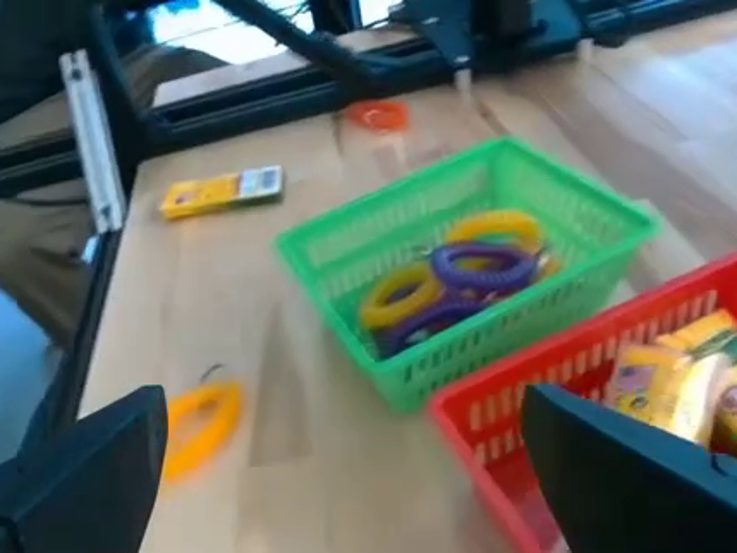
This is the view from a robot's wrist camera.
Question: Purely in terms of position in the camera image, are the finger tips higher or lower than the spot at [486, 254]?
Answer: lower

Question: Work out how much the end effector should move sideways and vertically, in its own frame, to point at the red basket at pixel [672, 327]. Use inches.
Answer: 5.6 right, then 1.3 down

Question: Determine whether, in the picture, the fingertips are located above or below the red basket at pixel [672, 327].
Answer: below

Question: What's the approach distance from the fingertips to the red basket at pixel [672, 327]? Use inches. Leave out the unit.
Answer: 4.6

